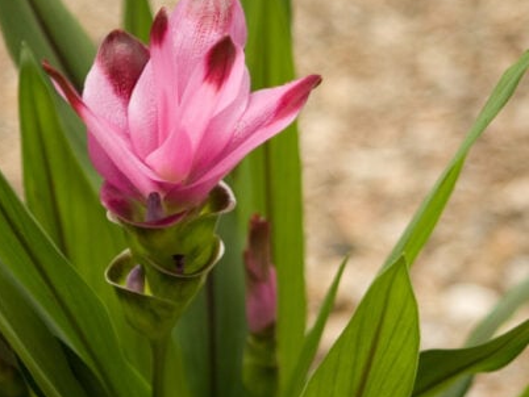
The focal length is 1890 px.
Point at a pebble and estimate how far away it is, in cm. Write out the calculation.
Pixel: (469, 301)
Edges: (444, 305), (498, 299)
Size in the image = sqrt((498 - 444)^2 + (305 - 299)^2) = 54 px
Real size ≈ 3.8 cm
Distance = focal length * real size / size in the image = 1890 * 3.8 / 54 = 133.0 cm
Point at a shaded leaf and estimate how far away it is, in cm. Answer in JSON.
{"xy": [42, 278], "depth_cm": 70.5}
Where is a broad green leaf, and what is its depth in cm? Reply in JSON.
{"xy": [277, 155], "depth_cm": 80.1}
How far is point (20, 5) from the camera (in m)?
0.808
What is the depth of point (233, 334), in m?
0.814
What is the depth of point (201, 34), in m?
0.638
